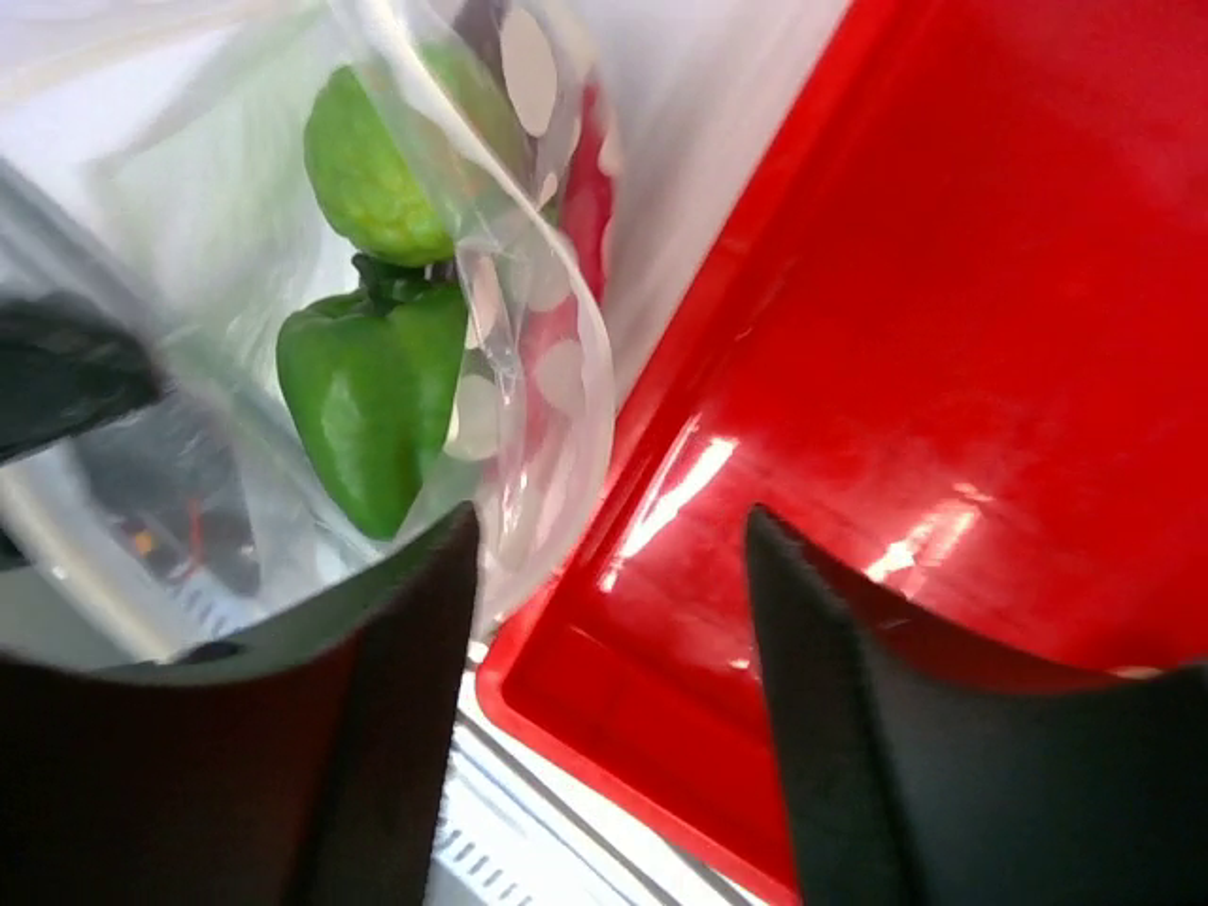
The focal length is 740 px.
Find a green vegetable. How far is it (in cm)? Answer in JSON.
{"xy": [370, 197], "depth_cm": 23.7}
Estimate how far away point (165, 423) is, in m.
0.415
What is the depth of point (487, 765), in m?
0.410
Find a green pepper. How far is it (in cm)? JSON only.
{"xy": [367, 357], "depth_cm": 24.1}
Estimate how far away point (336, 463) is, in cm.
24.8
